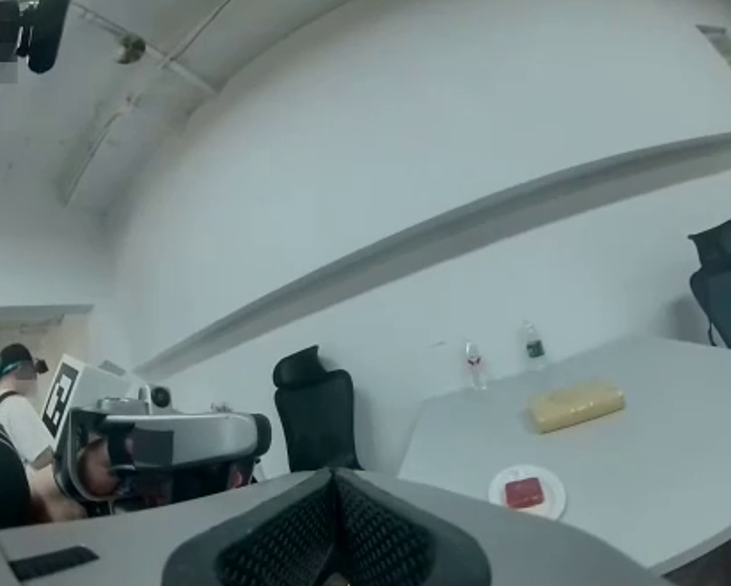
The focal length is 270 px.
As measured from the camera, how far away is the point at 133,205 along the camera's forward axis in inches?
67.79

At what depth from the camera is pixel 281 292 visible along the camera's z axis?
1.316m

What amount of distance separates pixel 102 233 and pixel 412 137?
2.617 m

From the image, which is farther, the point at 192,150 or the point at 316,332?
the point at 192,150

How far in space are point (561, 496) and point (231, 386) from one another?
166.9cm

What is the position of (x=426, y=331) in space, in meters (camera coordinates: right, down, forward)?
(0.274, 0.165, 1.184)

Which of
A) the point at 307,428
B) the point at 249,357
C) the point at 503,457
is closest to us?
the point at 503,457

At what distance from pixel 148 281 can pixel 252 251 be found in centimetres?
101.7

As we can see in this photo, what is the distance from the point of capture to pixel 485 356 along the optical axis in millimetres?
1105

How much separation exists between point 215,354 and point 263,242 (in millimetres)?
809

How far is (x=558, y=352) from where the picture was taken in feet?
3.340

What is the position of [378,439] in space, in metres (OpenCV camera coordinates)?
(0.077, 0.717, 1.202)

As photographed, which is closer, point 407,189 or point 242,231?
point 407,189

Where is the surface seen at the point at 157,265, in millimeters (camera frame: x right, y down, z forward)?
(-1418, -243, 1563)

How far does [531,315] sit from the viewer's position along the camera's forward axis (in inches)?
41.92

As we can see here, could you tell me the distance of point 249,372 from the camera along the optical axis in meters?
1.439

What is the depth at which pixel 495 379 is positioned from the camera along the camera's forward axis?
108.5 cm

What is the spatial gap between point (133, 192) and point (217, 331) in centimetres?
147.5

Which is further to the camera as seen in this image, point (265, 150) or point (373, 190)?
point (265, 150)

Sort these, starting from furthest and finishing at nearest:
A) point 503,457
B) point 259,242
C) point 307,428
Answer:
point 259,242
point 307,428
point 503,457

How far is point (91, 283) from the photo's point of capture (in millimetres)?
1618

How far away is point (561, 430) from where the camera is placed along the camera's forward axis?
507 mm

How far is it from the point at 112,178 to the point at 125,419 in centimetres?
270.8
